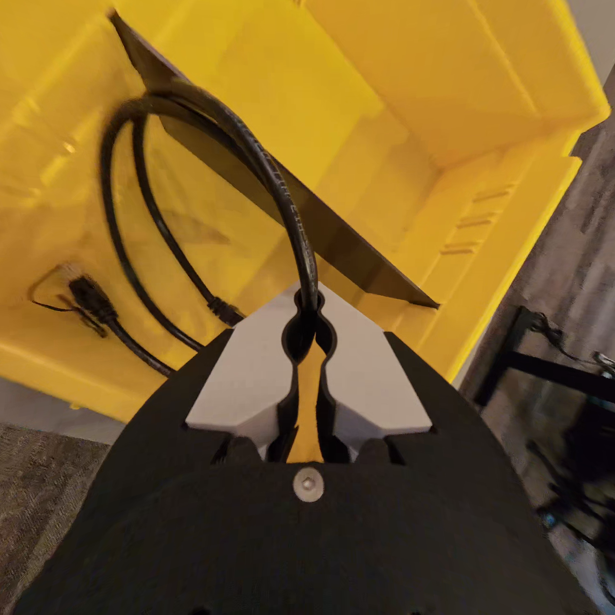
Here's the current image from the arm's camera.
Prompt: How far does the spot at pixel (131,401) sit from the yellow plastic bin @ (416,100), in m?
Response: Approximately 0.277 m

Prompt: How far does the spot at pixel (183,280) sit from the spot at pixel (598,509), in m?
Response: Approximately 2.671 m

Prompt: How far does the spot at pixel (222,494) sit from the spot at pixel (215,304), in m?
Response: Approximately 0.147 m

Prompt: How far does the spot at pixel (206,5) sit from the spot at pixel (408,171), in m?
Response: Approximately 0.173 m

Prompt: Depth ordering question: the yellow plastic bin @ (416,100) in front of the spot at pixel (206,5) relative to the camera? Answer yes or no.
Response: No

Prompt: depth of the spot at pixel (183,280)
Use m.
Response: Approximately 0.181 m

